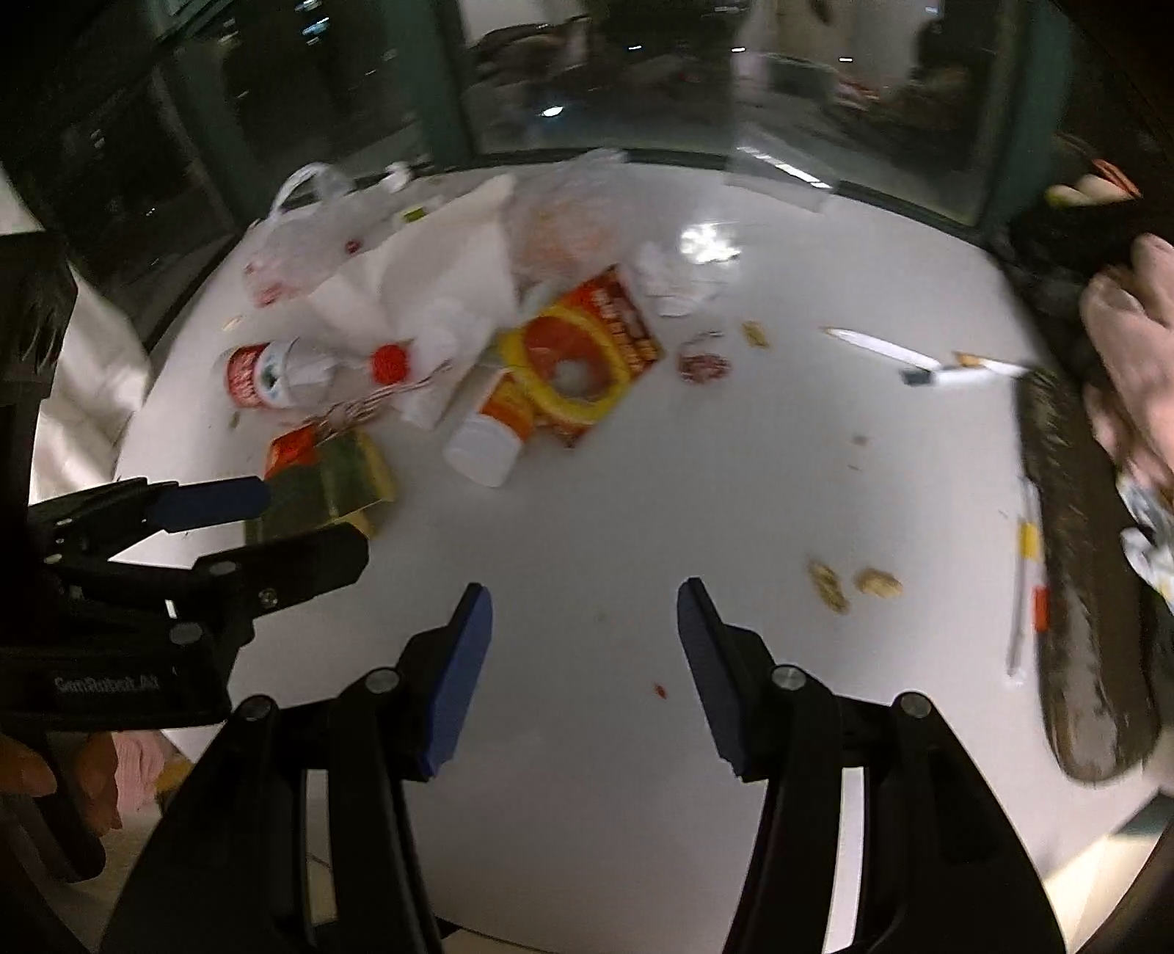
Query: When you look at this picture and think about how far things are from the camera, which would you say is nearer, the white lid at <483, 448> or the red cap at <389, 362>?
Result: The white lid
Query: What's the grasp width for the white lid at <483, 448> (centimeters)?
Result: Approx. 4.1 centimeters
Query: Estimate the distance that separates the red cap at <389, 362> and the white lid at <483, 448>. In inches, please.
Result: Approx. 4.6 inches
